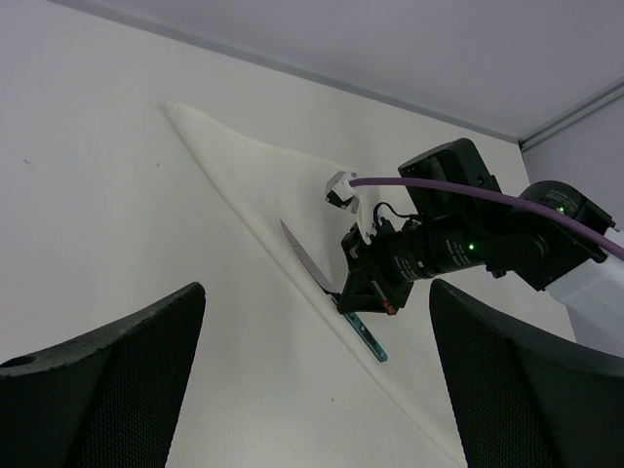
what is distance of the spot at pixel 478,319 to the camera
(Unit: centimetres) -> 10.1 centimetres.
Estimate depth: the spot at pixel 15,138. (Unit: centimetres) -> 40.3 centimetres.
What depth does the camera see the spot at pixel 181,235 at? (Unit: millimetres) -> 452 millimetres.
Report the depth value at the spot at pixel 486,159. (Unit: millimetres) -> 801 millimetres.
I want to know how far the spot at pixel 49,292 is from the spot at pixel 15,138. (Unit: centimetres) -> 17.3 centimetres.
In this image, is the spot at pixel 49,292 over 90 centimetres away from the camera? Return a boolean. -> False
